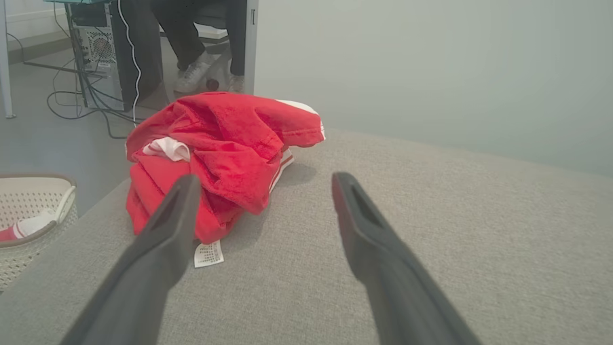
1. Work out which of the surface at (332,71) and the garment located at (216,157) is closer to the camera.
The garment located at (216,157).
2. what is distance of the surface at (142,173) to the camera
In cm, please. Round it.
Approximately 30 centimetres.
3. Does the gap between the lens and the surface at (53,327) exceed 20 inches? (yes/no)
No.
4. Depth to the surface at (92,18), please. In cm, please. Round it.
Approximately 120 centimetres.
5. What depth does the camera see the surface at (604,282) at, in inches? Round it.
Approximately 12 inches.
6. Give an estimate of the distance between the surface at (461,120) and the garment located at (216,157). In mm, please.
Approximately 714 millimetres.
